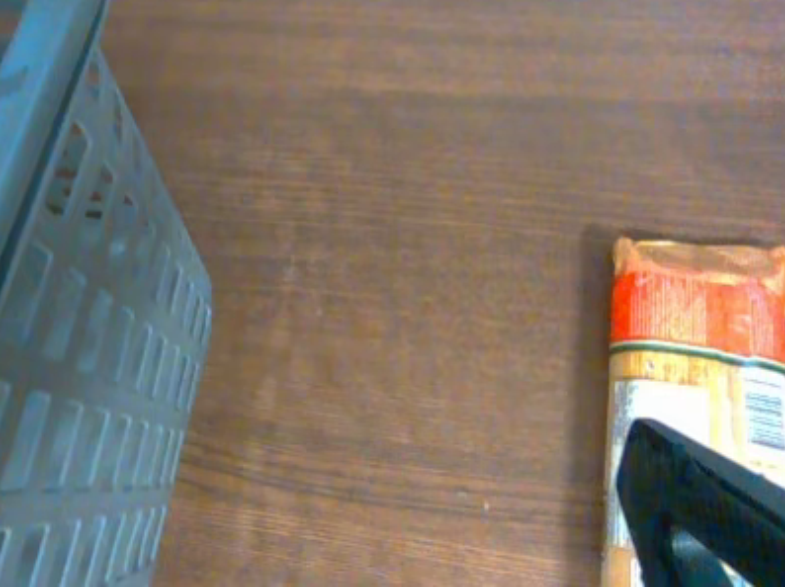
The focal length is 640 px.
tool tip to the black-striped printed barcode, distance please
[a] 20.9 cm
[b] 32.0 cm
b

